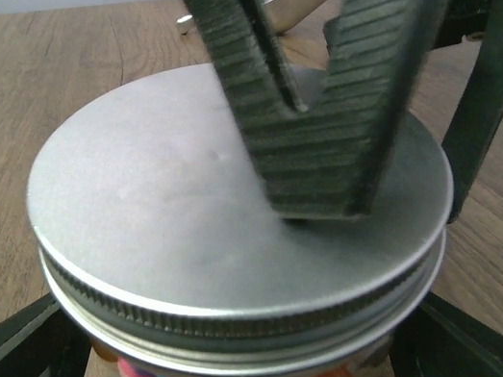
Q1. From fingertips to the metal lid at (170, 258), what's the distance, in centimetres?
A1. ~4.8 centimetres.

